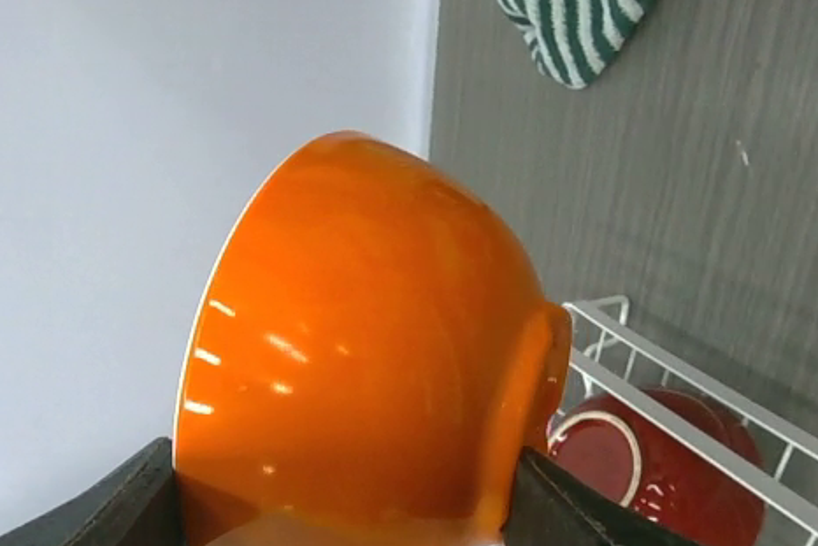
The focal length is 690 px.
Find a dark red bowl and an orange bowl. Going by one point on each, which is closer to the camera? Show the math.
Dark red bowl: pixel (660, 473), depth ≈ 31.4 cm
Orange bowl: pixel (353, 376), depth ≈ 12.2 cm
Depths: 12.2 < 31.4
Closer to the camera: orange bowl
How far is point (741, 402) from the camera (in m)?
0.349
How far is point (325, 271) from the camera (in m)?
0.124
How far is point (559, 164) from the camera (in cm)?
50.2
